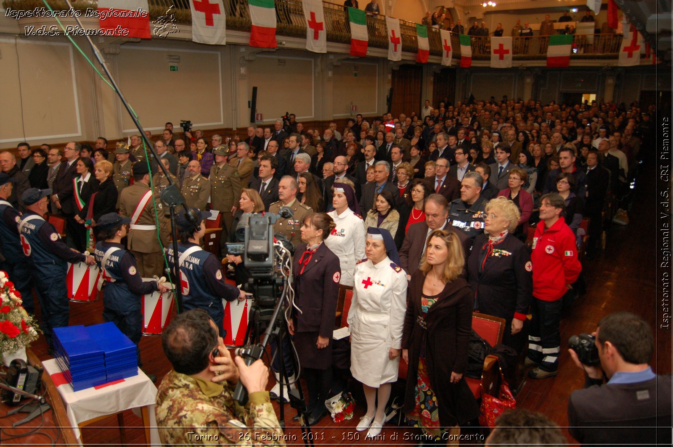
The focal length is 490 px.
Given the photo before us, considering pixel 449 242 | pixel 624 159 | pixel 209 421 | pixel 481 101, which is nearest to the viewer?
pixel 209 421

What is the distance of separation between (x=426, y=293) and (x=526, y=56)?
20110 mm

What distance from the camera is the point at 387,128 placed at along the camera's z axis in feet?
39.3

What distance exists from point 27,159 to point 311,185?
17.1ft

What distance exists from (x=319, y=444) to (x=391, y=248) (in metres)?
1.50

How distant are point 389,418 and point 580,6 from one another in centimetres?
2424

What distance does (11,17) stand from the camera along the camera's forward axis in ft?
28.6

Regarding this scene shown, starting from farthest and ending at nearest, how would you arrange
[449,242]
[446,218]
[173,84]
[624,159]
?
[173,84]
[624,159]
[446,218]
[449,242]

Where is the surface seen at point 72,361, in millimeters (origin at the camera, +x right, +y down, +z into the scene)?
(-1431, 747, 2633)

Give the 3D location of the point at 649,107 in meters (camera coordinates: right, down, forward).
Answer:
(12.56, -4.67, 19.52)

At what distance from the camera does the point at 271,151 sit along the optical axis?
7.95m

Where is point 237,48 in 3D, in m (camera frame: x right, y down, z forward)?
(-2.61, -4.61, 12.76)

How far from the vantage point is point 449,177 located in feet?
19.9

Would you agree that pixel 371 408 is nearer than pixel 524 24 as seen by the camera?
Yes

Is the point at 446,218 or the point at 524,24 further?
the point at 524,24

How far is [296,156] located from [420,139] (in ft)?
20.0

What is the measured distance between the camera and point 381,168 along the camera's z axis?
18.5ft

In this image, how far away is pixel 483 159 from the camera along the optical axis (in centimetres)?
875

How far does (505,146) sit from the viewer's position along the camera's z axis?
651cm

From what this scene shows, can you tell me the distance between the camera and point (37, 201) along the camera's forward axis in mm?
4348

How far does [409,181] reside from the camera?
18.6 feet

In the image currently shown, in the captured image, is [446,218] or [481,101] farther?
[481,101]

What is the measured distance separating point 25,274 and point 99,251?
1.53m
